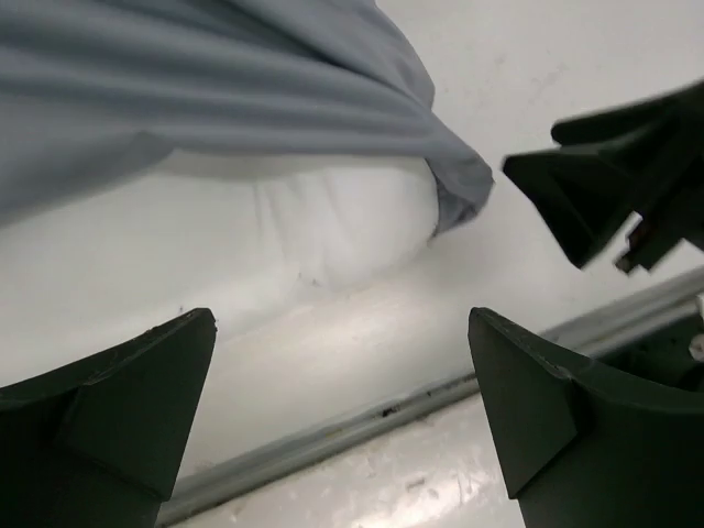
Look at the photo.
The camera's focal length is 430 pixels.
If the image gets a direction arrow showing which way the gripper must move to reach the grey pillowcase, does it point right or left?
[A] left [B] right
[A]

If the image gets a direction arrow showing which way the grey pillowcase must move to reach the gripper, does it point left or right?
[A] right [B] left
[A]

